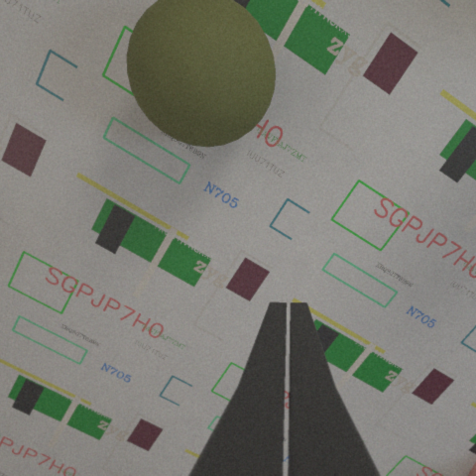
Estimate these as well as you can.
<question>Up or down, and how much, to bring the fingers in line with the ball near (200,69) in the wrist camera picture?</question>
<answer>up 7.8cm</answer>
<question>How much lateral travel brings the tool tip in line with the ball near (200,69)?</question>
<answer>left 3.4cm</answer>
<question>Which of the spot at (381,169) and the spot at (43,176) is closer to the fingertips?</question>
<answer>the spot at (381,169)</answer>
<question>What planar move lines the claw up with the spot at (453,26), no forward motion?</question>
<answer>right 8.5cm / up 10.2cm</answer>
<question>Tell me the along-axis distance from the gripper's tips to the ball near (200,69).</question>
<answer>5.3cm</answer>
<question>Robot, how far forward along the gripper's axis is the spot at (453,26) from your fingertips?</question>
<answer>11.8cm</answer>
